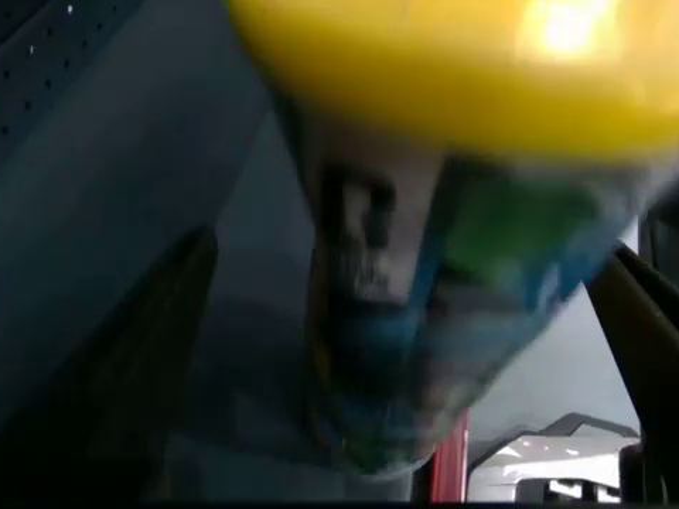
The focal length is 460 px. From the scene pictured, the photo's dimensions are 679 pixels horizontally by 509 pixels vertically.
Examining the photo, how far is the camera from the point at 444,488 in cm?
20.2

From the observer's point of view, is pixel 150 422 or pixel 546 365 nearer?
pixel 150 422

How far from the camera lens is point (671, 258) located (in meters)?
0.44

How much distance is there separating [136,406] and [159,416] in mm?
11

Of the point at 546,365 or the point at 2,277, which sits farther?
the point at 546,365

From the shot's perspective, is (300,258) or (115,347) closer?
(115,347)

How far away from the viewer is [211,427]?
22.0 cm

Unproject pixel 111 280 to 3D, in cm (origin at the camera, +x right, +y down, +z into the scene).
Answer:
(-12.5, 1.5, 26.5)

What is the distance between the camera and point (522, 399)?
1.09 m

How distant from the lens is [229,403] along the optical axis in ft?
0.74

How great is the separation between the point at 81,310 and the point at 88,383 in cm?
20.2

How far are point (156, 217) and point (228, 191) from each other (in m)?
0.04

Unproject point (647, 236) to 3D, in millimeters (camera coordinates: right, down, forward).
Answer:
(315, -18, 464)

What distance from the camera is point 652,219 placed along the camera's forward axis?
1.542 feet

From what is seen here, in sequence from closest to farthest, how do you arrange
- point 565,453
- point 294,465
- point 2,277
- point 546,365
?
point 294,465, point 2,277, point 565,453, point 546,365

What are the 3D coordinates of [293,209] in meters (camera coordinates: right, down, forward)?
(-0.028, -0.027, 0.292)

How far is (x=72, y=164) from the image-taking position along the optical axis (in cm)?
31.5

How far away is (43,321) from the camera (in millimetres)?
252

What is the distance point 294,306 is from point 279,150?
0.397ft

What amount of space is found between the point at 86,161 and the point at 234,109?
0.340 feet

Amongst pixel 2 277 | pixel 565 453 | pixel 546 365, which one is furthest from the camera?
pixel 546 365

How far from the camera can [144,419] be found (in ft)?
0.28

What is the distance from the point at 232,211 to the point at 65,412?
0.23 metres
